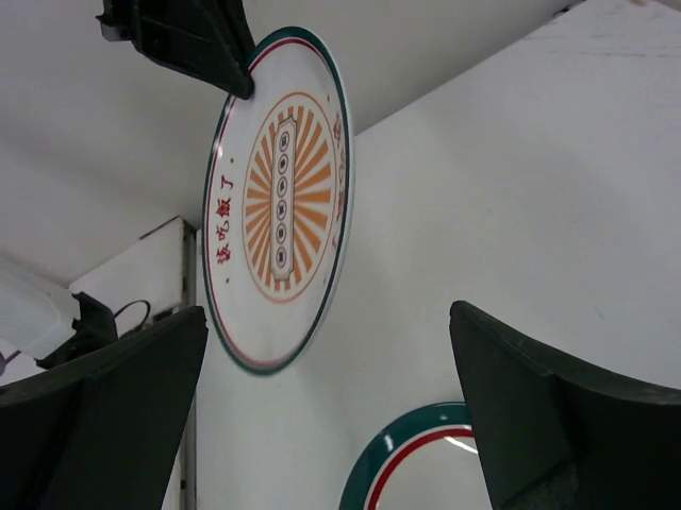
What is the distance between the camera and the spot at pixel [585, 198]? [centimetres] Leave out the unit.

40.1

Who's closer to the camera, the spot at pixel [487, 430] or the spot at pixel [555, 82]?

spot at pixel [487, 430]

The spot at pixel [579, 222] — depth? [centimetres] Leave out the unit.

39.1

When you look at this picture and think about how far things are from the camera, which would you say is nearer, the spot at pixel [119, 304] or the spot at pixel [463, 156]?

spot at pixel [463, 156]

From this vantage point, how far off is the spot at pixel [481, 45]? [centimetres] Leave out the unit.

62.1

